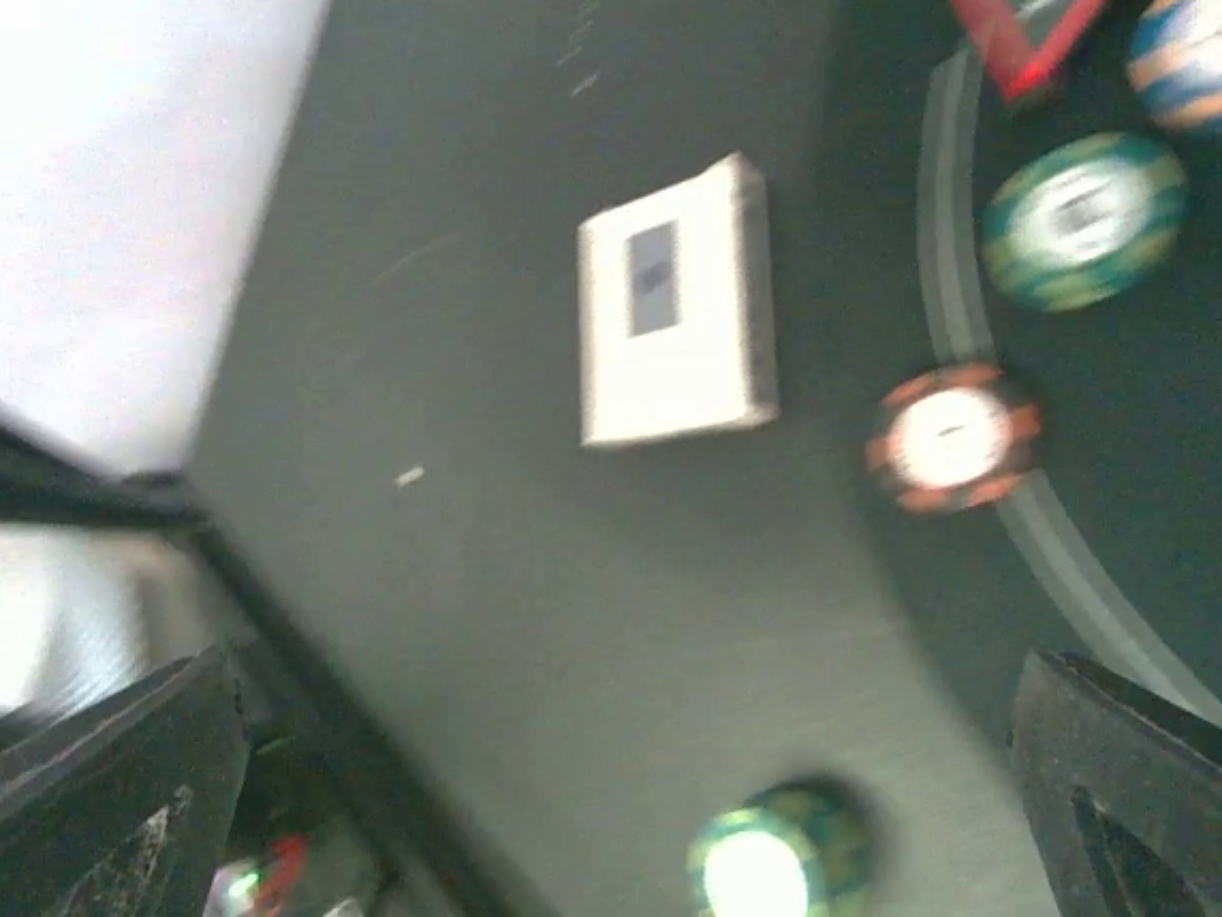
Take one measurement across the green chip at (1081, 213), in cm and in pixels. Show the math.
Physical span: about 4.1 cm
Edge pixels: (1051, 153), (1121, 292)
Span in the image = sqrt((1121 - 1051)^2 + (292 - 153)^2) = 156 px
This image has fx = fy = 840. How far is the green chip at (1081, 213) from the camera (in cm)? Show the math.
Distance = focal length * physical span / span in the image = 840 * 4.1 / 156 = 22.1 cm
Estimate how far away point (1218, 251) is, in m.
0.204
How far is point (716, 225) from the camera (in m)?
0.287
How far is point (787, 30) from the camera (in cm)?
30.0
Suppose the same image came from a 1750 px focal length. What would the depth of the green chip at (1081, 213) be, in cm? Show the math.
Distance = focal length * physical span / span in the image = 1750 * 4.1 / 156 = 46.0 cm
